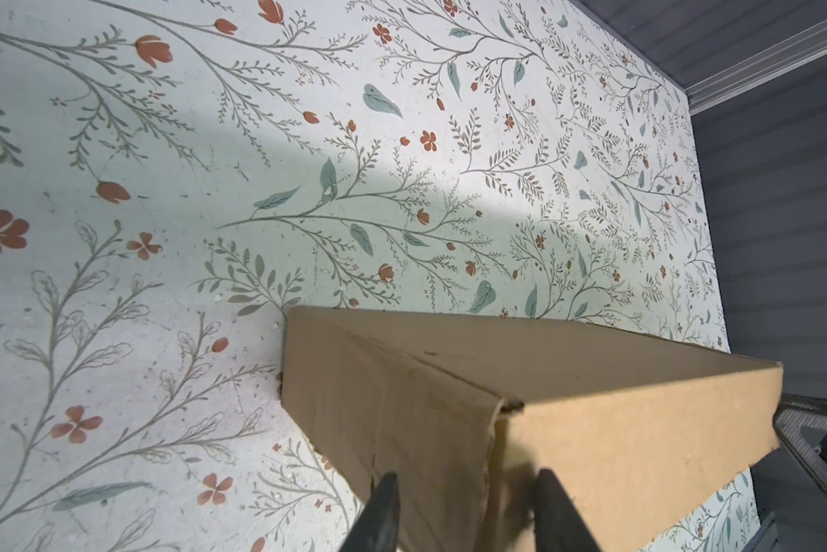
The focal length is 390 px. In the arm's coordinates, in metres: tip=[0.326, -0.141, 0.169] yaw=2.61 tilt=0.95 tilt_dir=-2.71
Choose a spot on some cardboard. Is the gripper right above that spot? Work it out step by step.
Cardboard: at (459, 402)
Going straight down, the gripper lands at: (462, 496)
Error right in the image ≈ 0.001 m
Error up in the image ≈ 0.020 m
Image right, in the arm's axes = (cos(yaw), sin(yaw)) = (cos(2.61), sin(2.61)) = (-0.862, 0.507)
Image up, in the arm's axes = (-sin(yaw), cos(yaw)) = (-0.507, -0.862)
Move = error right × image right + error up × image up = 0.001 × (-0.862, 0.507) + 0.020 × (-0.507, -0.862) = (-0.011, -0.017) m
New position = tip + move = (0.326, -0.141) + (-0.011, -0.017) = (0.315, -0.158) m
Distance to move = √((-0.011)² + (-0.017)²) = 0.02025 m
Lined up (within 0.02 m)? 0.02025 ≥ 0.02, so no
